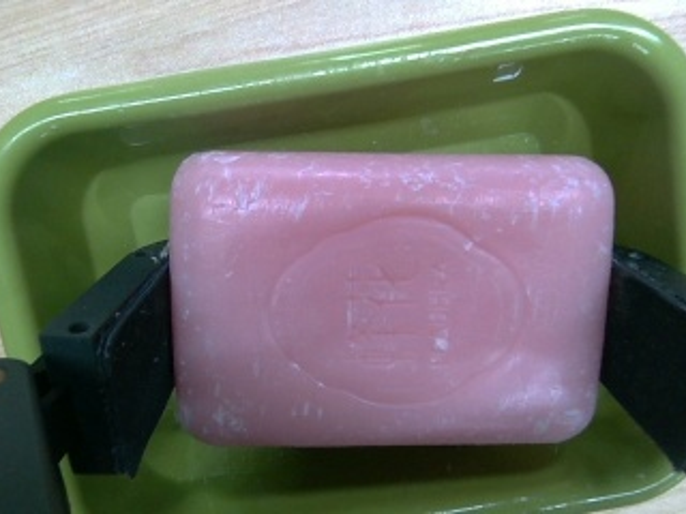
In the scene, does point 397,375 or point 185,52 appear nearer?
point 397,375

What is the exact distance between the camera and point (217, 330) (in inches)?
2.77

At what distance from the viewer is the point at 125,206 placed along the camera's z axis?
10.2 centimetres

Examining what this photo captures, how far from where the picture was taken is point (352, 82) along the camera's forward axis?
7.8cm

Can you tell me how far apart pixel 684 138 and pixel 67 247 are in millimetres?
116

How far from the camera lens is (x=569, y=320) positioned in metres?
0.071

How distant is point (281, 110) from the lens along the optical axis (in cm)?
8.4

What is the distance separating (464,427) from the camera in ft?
0.241

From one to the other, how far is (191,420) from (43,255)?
0.142 feet

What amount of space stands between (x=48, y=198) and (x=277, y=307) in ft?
0.173

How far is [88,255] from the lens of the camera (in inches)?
3.85

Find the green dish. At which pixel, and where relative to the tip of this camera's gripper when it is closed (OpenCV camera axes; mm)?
(31, 183), offset (-63, -21, -32)

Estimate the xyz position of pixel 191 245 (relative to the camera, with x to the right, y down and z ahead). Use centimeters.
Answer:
(-2.2, -0.2, 6.8)

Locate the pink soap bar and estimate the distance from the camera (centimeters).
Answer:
(391, 294), 7.0 centimeters

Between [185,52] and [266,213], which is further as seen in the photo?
[185,52]

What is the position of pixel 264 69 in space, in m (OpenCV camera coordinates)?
(-0.013, -0.031, 0.077)

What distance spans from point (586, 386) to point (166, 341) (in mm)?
68

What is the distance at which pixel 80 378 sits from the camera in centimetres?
6.0
